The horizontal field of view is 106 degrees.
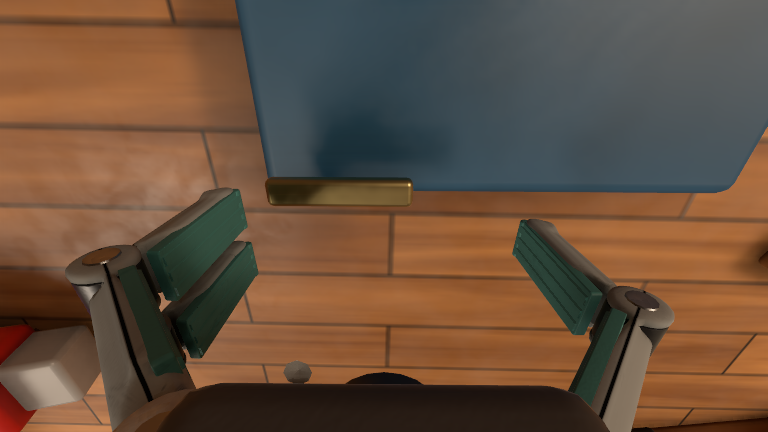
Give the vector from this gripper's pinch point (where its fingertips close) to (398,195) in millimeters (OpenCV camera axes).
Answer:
(7, -18, 3)

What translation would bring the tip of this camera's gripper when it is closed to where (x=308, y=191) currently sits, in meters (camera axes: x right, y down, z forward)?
(-0.035, -0.020, 0.003)

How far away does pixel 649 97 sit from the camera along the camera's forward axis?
0.138m

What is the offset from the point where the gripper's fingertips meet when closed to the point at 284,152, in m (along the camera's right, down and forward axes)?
(-0.052, -0.042, 0.019)

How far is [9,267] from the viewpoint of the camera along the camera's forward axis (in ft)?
0.822

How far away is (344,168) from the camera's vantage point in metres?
0.155

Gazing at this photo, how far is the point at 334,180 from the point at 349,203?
1.3cm

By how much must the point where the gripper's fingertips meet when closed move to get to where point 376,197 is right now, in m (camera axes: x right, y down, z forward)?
(-0.003, -0.017, 0.004)

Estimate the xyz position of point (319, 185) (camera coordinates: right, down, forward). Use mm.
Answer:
(-30, -14, 134)

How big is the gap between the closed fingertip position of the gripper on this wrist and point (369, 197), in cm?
1.9

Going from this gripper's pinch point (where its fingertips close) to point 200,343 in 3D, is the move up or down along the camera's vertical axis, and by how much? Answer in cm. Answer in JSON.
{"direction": "down", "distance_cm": 3.5}

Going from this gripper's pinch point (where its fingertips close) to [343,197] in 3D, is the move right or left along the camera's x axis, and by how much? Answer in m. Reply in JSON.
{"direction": "left", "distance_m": 0.019}

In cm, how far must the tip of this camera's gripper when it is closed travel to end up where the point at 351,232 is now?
10.2

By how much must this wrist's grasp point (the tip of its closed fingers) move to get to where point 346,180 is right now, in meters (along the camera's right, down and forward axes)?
(-0.017, -0.025, 0.002)

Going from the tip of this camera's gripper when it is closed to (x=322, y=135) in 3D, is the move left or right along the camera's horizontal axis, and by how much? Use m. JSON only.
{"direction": "left", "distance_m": 0.031}

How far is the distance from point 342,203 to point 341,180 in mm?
11

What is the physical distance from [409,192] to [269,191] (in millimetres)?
65

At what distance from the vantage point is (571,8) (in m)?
0.122

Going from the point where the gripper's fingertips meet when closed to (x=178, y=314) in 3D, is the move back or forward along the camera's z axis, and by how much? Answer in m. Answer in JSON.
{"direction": "back", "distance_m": 0.036}

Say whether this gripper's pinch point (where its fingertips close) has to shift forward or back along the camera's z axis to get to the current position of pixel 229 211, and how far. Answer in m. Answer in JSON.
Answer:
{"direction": "back", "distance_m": 0.019}
